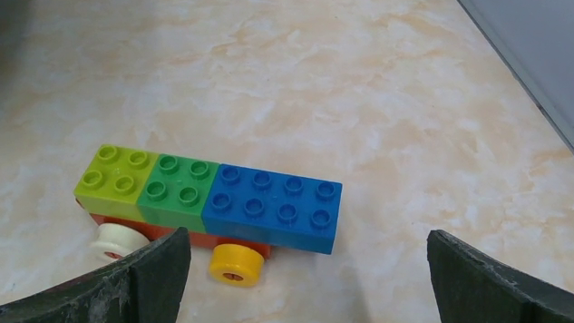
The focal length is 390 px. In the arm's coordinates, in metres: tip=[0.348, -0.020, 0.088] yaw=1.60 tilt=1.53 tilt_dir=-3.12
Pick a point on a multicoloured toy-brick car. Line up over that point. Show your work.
Multicoloured toy-brick car: pixel (248, 210)
Going straight down, the gripper lands at: (304, 310)
Gap right in the picture ≈ -0.029 m
Gap up in the picture ≈ 0.031 m
Picture right, in the arm's axes = (cos(yaw), sin(yaw)) = (cos(1.60), sin(1.60)) = (-0.029, 1.000)
Picture up, in the arm's axes = (-sin(yaw), cos(yaw)) = (-1.000, -0.029)
Move = gap right · picture right + gap up · picture up = -0.029 · (-0.029, 1.000) + 0.031 · (-1.000, -0.029) = (-0.030, -0.030) m
Goal = tip + move = (0.348, -0.020) + (-0.030, -0.030) = (0.318, -0.050) m
Length of the move = √((-0.030)² + (-0.030)²) = 0.042 m
Already lined up (within 0.02 m)? 0.042 ≥ 0.02, so no
